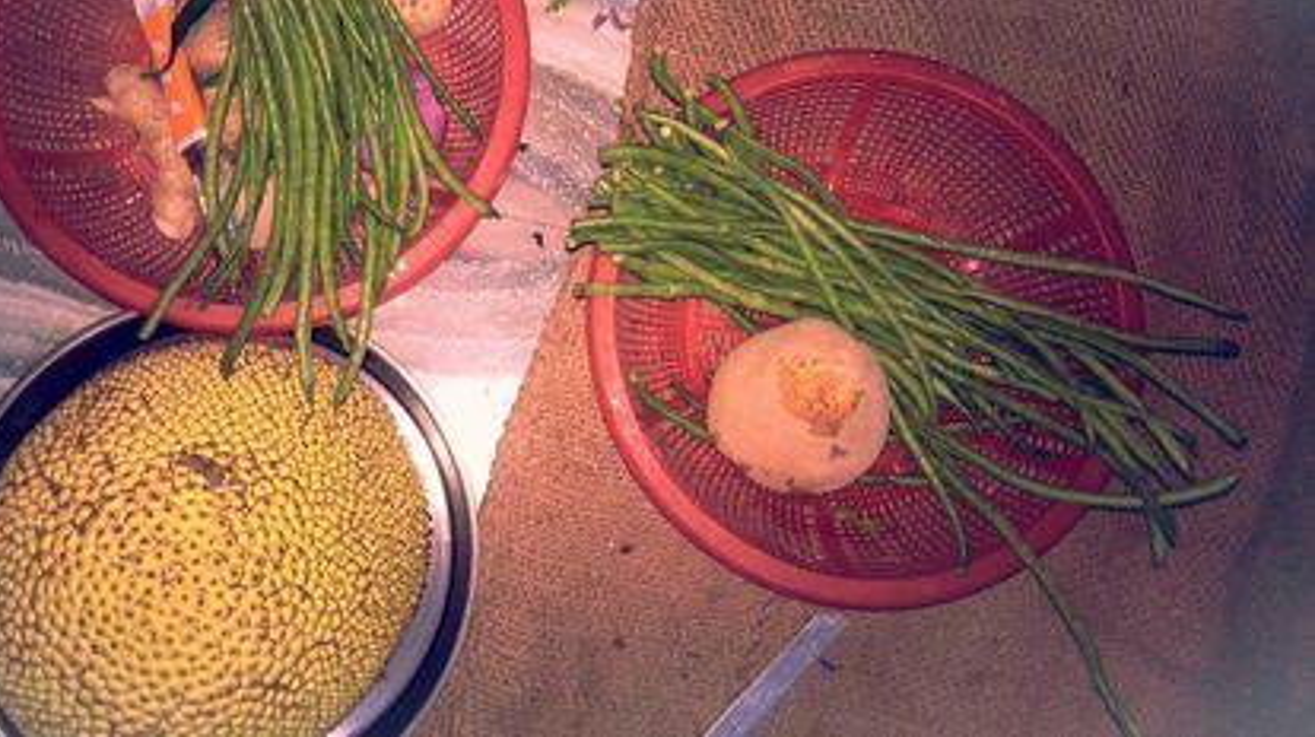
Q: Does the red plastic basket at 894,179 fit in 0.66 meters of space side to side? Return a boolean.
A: true
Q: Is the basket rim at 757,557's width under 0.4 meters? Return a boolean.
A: true
